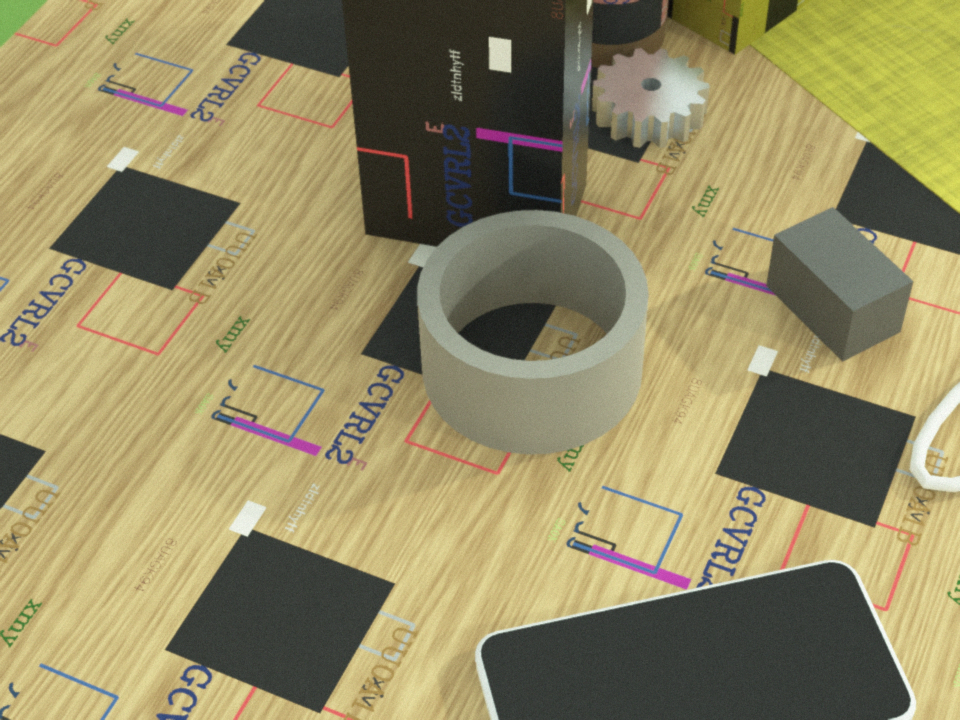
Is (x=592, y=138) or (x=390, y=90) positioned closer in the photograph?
(x=390, y=90)

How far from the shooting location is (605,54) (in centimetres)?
84.8

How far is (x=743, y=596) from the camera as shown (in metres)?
0.637

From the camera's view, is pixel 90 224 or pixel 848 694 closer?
pixel 848 694

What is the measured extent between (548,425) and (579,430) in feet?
0.051

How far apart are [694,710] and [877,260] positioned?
222 mm

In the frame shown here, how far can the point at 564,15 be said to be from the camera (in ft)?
2.152

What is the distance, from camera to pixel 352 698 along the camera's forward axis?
0.621 metres

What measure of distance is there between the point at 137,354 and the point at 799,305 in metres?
0.288

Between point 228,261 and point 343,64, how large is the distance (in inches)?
5.76

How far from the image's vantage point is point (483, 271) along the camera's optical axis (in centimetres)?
72.5

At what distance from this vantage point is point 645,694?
0.610m

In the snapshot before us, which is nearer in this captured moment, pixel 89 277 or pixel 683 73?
pixel 89 277

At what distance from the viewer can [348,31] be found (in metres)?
0.690

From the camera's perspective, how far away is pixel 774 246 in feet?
2.405

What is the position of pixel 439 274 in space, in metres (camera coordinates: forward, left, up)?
(0.695, 0.017, 0.035)

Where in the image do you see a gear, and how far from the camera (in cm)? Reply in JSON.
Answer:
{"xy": [650, 97], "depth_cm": 81.4}

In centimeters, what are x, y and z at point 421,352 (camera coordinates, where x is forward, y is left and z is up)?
(70.6, 2.4, 0.3)
